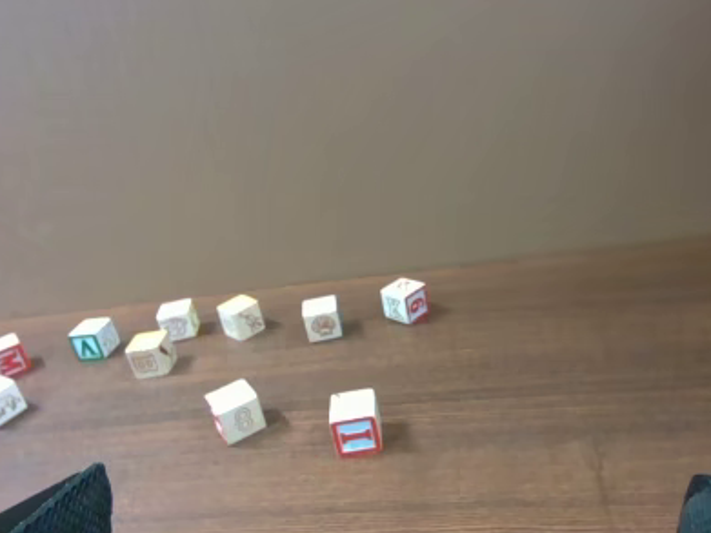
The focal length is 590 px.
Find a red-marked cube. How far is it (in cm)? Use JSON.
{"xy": [355, 417], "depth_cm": 37.4}
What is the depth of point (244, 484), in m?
0.376
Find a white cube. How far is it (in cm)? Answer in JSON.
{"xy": [233, 402], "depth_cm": 41.0}
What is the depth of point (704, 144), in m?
0.566
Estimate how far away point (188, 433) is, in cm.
43.5
